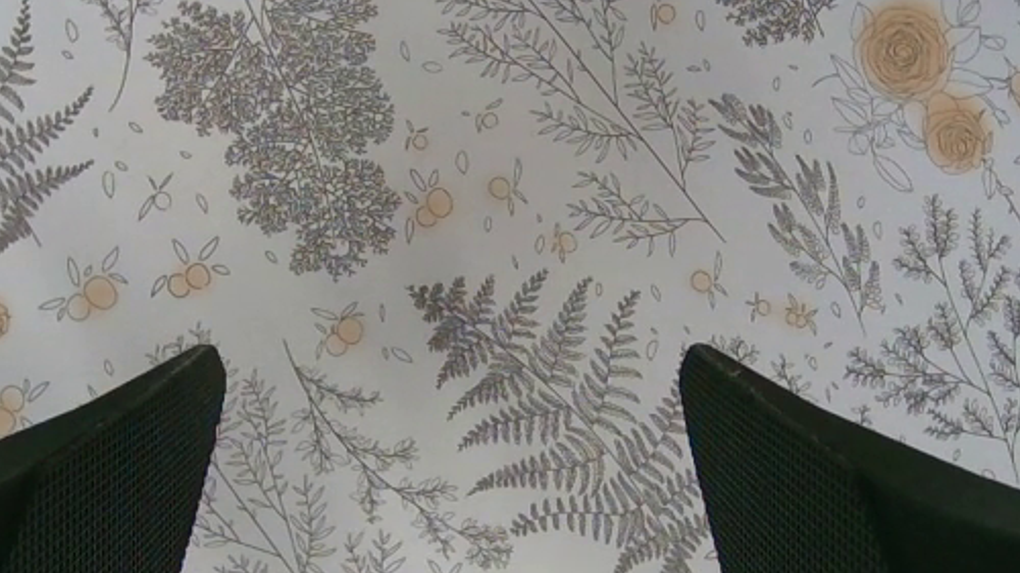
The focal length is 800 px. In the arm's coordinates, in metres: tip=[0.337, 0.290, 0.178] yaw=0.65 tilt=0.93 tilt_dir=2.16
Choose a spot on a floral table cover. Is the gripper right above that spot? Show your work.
Floral table cover: pixel (441, 96)
Going straight down, the gripper lands at: (423, 330)
Gap right in the image ≈ 0.006 m
Gap up in the image ≈ 0.091 m
Image right, in the arm's axes = (cos(yaw), sin(yaw)) = (cos(0.65), sin(0.65)) = (0.796, 0.605)
Image up, in the arm's axes = (-sin(yaw), cos(yaw)) = (-0.605, 0.796)
Move = gap right * image right + gap up * image up = 0.006 * (0.796, 0.605) + 0.091 * (-0.605, 0.796) = (-0.050, 0.076) m
Goal = tip + move = (0.337, 0.290) + (-0.050, 0.076) = (0.287, 0.366) m
Length of the move = sqrt((-0.050)^2 + 0.076^2) = 0.091 m
Lined up (within 0.02 m)? 0.091 >= 0.02, so no
